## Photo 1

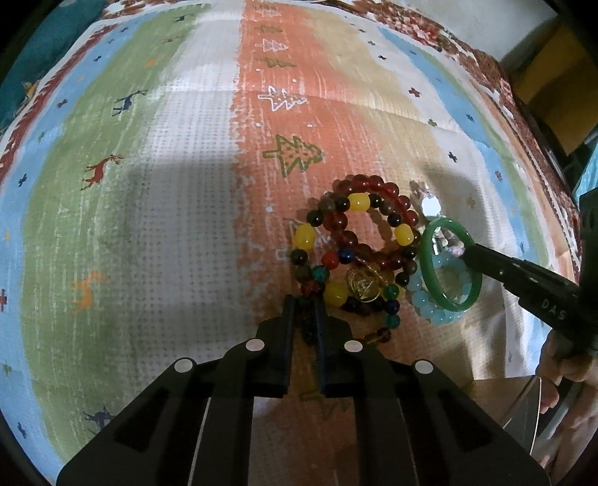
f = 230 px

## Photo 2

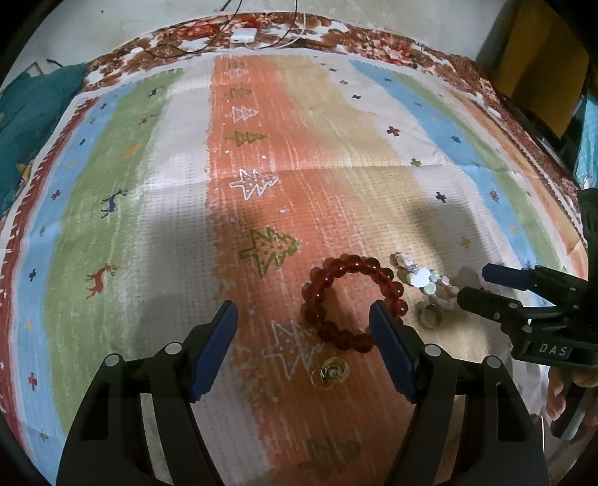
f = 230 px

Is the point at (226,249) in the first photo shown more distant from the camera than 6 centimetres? Yes.
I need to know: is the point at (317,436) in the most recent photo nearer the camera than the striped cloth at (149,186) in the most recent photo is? Yes.
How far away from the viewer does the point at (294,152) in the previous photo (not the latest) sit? Approximately 15.1 centimetres.
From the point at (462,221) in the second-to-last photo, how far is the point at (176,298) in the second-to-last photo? Approximately 23.7 centimetres.
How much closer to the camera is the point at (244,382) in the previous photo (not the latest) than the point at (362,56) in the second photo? 40.7 centimetres.
